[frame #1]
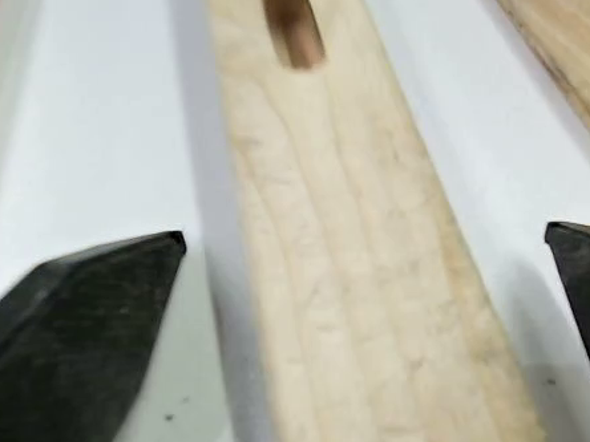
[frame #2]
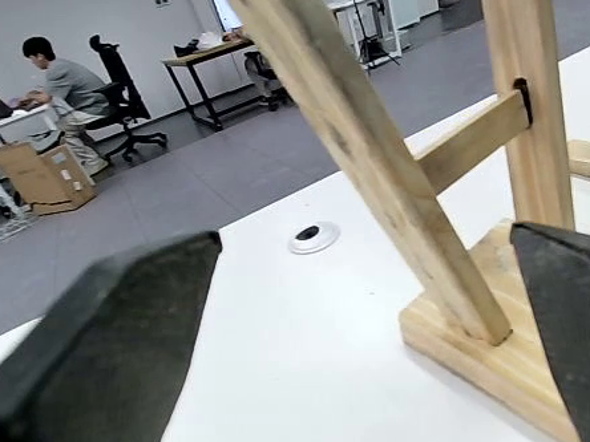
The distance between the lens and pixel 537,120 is 20.7 cm.
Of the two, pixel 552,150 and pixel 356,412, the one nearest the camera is pixel 552,150.
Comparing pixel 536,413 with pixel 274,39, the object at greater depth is pixel 536,413.
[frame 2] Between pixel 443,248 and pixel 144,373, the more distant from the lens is pixel 443,248.
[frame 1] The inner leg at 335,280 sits 8.0 cm from the camera.
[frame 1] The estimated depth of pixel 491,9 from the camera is 16.1 cm.
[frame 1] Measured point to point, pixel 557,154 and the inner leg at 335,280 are 9.3 cm apart.
